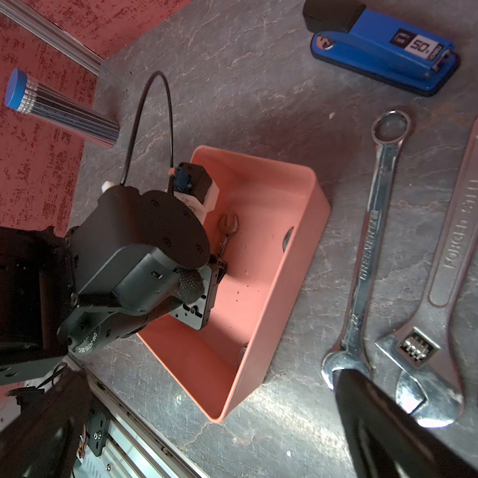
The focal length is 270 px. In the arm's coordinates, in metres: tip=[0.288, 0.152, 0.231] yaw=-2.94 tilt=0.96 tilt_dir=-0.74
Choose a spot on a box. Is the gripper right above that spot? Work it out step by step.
Box: at (307, 215)
Where the gripper would land: (355, 342)
Gap right in the picture: about -0.011 m
Gap up in the picture: about 0.101 m
Picture right, in the arm's axes = (cos(yaw), sin(yaw)) = (cos(-2.94), sin(-2.94)) = (-0.980, -0.200)
Picture up, in the arm's axes = (-sin(yaw), cos(yaw)) = (0.200, -0.980)
Move = gap right * picture right + gap up * picture up = -0.011 * (-0.980, -0.200) + 0.101 * (0.200, -0.980) = (0.031, -0.097) m
Target = tip + move = (0.288, 0.152) + (0.031, -0.097) = (0.319, 0.055) m
Distance to move = sqrt(0.031^2 + (-0.097)^2) = 0.102 m
Lined up (within 0.02 m)? 0.102 >= 0.02, so no
